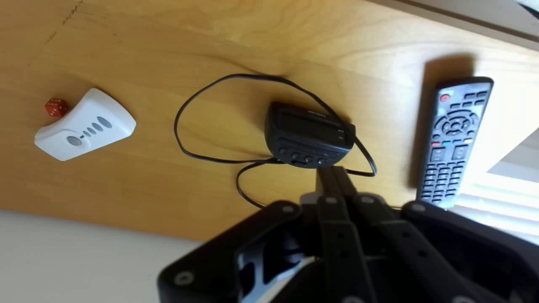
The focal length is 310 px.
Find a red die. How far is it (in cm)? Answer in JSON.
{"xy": [56, 107], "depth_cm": 34.2}
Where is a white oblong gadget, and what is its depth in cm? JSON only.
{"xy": [86, 126], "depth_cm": 33.3}
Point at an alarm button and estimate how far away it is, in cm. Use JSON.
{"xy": [308, 159], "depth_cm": 33.9}
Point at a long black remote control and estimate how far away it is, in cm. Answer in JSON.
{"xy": [454, 139], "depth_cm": 32.7}
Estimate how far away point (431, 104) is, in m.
0.31
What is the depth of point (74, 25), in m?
0.29
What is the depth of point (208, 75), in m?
0.31
